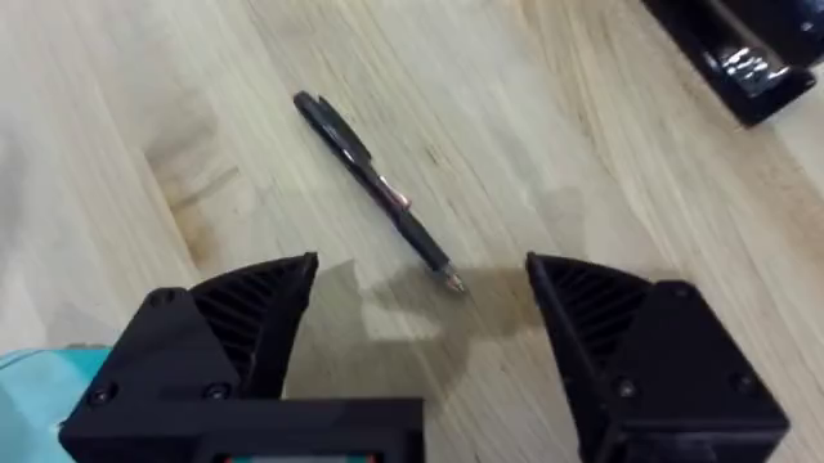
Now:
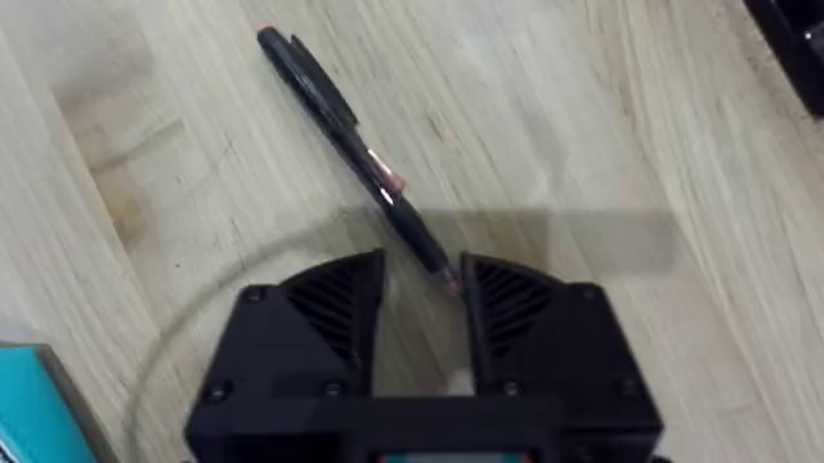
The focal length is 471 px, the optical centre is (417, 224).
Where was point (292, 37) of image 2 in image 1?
[320, 98]
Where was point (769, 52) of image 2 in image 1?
[699, 78]
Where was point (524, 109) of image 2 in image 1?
[503, 138]
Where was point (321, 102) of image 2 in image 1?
[343, 144]
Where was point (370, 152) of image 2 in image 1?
[381, 178]
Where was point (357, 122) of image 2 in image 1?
[371, 158]
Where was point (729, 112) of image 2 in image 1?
[672, 128]
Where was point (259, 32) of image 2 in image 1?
[294, 96]
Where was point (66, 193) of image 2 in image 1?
[152, 227]
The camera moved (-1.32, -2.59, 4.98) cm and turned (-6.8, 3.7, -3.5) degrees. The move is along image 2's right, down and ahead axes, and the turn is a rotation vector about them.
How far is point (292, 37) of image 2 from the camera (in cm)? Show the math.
Match in image 1: (320, 98)
Lens distortion: small
With the camera's turn undone = (320, 98) rotated by (6.8, -3.7, 3.5) degrees = (293, 26)
Parallax in y = 26 − 37 = -11 px
Pixels from centre = 26 − 224 = -198 px
Depth = (focal length × move down − pixels from centre × move ahead) ÷ parallax = (471 × (-2.59) − (-198) × 4.98) ÷ (-11) = (-1219.89 − (-986.04)) ÷ (-11) = -233.85 ÷ (-11) = 21.3 cm
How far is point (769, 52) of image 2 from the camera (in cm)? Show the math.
Match in image 1: (699, 78)
Lens distortion: small
With the camera's turn undone = (699, 78) rotated by (6.8, -3.7, 3.5) degrees = (680, 38)
Parallax in x = 680 − 769 = -89 px
Pixels from centre = 680 − 417 = 263 px
Depth = (focal length × move right − pixels from centre × move ahead) ÷ parallax = (471 × (-1.32) − 263 × 4.98) ÷ (-89) = (-621.72 − 1309.74) ÷ (-89) = -1931.46 ÷ (-89) = 21.7 cm
